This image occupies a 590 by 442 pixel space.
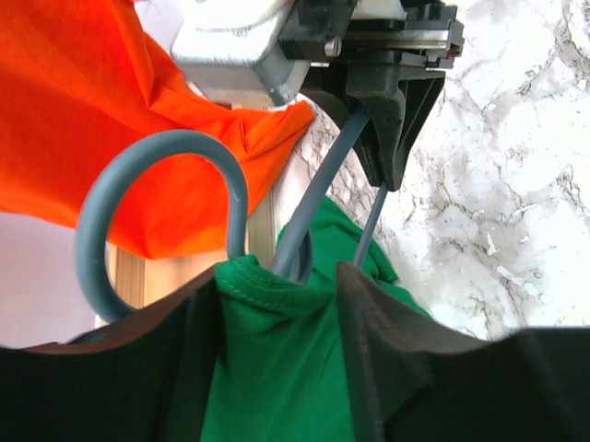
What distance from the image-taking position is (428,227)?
341 mm

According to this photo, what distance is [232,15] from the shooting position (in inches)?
4.00

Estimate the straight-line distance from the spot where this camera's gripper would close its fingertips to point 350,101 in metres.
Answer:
0.094

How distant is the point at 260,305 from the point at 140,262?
17.72 inches

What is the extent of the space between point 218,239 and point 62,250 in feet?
1.015

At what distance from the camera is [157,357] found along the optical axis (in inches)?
2.80

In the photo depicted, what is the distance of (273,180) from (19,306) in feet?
1.301

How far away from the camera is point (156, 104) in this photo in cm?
36.5

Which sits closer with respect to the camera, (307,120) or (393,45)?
(393,45)

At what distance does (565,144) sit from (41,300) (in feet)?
2.149

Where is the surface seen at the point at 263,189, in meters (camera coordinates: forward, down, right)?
(0.398, -0.040, -0.039)

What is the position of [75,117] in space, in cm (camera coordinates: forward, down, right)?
(35.8, -10.9, -22.4)

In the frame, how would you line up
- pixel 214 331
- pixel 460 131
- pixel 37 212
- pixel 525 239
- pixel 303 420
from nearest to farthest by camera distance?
pixel 214 331
pixel 303 420
pixel 525 239
pixel 460 131
pixel 37 212

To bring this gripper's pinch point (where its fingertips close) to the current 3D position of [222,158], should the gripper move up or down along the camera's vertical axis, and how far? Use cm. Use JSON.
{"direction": "up", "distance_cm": 3.9}

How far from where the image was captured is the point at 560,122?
0.303 meters

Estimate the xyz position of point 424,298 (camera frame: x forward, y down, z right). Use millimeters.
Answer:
(332, 67, 116)

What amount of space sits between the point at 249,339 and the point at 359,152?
14.1cm

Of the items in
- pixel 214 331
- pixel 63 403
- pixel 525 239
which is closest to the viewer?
pixel 63 403

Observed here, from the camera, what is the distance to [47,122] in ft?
1.132

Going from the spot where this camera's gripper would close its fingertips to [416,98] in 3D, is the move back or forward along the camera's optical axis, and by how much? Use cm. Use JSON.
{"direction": "forward", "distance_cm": 6.2}

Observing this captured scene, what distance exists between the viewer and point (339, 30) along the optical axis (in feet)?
0.364

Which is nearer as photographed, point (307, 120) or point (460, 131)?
point (460, 131)

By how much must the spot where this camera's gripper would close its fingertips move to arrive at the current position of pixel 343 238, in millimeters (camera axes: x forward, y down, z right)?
(193, -6, 50)

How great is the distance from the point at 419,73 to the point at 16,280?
22.34 inches

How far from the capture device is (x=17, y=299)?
48.8 centimetres

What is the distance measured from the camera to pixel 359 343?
0.301 feet

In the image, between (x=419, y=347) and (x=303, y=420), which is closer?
(x=419, y=347)
